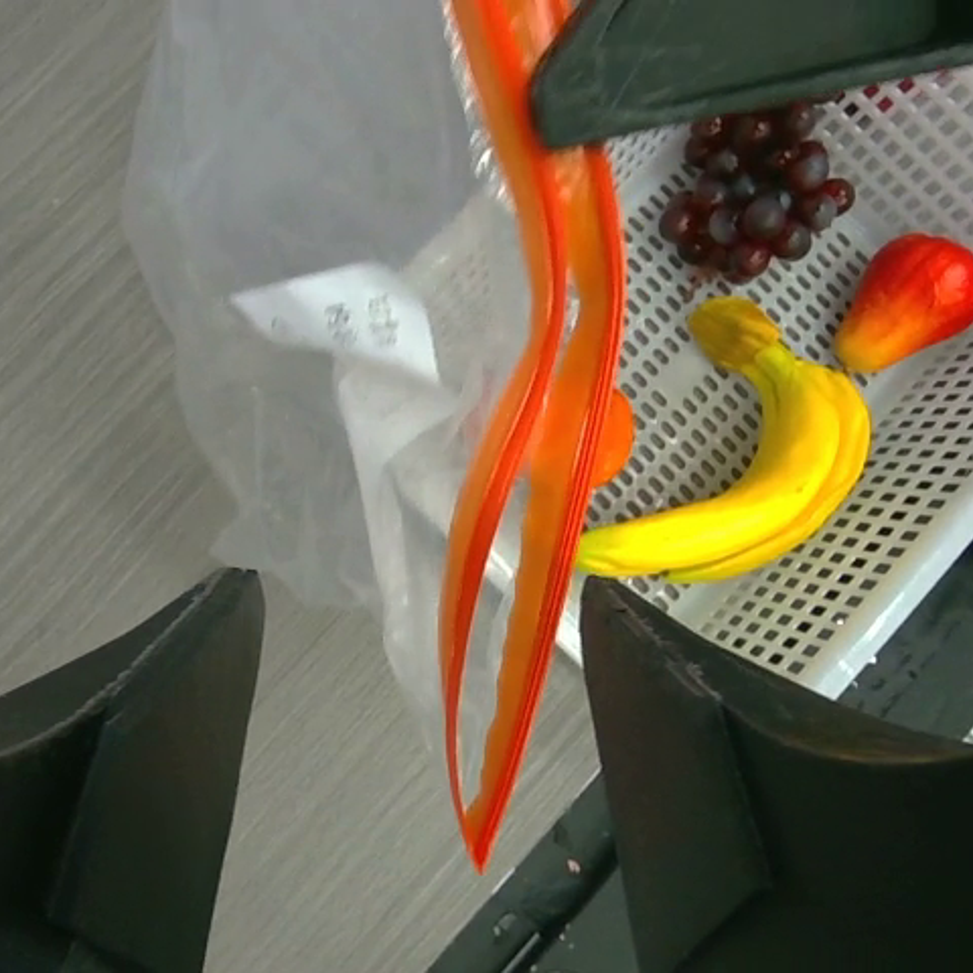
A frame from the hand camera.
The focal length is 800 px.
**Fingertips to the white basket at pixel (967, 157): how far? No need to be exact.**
Roughly 429 mm.

